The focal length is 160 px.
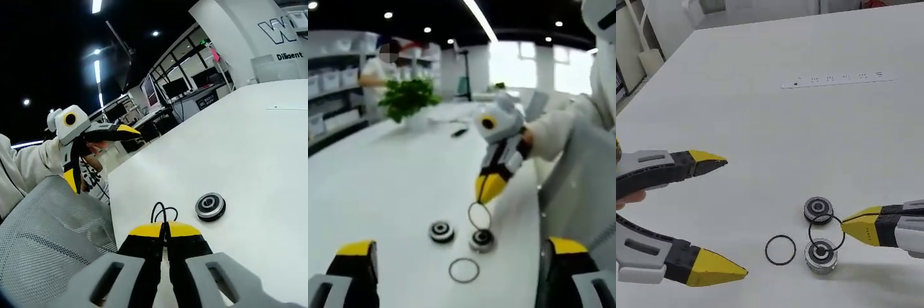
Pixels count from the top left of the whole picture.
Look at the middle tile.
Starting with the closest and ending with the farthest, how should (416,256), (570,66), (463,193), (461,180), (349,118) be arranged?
1. (416,256)
2. (463,193)
3. (461,180)
4. (349,118)
5. (570,66)

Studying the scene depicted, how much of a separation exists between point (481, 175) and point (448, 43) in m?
5.539

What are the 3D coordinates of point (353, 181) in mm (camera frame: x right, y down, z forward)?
(-339, 83, 428)

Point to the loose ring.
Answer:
(463, 269)

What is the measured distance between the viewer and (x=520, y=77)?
441.8 cm

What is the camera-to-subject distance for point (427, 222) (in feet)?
0.943

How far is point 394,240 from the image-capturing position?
0.800 ft

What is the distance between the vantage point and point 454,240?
248 mm

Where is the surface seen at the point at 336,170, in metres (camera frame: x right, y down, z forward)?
(-0.490, 0.056, 0.504)

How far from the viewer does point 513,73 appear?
4428 mm

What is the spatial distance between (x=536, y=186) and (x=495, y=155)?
0.165 meters

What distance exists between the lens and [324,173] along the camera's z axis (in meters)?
0.495

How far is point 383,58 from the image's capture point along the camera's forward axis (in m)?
1.320

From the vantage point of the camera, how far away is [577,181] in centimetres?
24.4

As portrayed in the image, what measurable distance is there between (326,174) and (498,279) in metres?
0.675

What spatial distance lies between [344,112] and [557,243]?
3170mm

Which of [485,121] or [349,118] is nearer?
[485,121]

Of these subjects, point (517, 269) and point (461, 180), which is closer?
point (517, 269)
